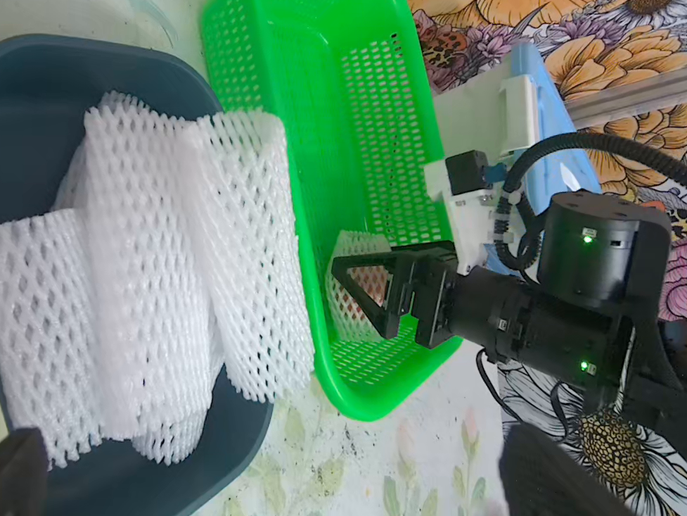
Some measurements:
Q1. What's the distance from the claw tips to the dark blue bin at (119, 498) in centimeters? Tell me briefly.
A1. Straight-line range from the fingertips to the dark blue bin at (119, 498): 22.1 cm.

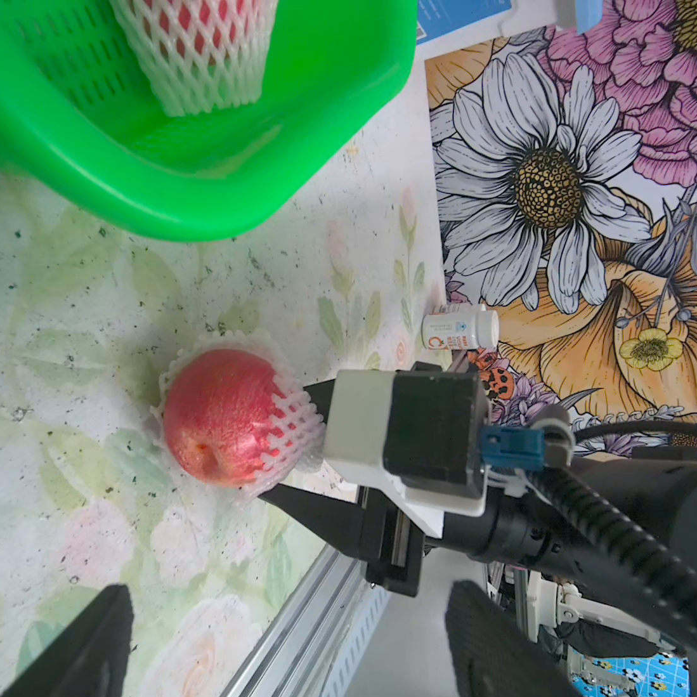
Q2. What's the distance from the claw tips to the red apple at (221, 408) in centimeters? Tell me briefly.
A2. Straight-line range from the fingertips to the red apple at (221, 408): 9.5 cm.

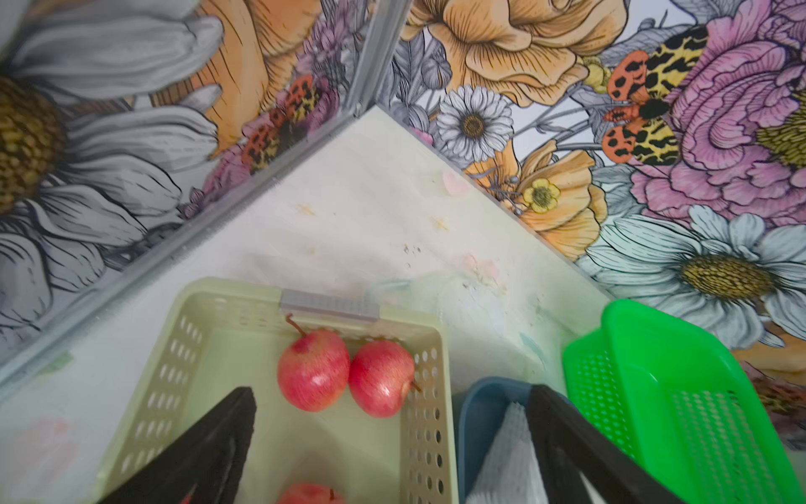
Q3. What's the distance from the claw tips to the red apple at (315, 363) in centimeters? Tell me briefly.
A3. Straight-line range from the fingertips to the red apple at (315, 363): 15.5 cm.

